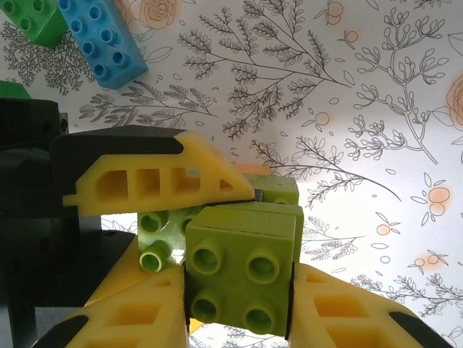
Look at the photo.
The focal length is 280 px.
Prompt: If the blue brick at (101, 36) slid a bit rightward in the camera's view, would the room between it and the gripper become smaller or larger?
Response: Smaller.

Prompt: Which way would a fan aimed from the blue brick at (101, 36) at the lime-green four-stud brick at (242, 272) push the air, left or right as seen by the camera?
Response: Right.

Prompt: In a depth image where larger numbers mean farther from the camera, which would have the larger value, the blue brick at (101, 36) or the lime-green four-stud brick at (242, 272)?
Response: The blue brick.

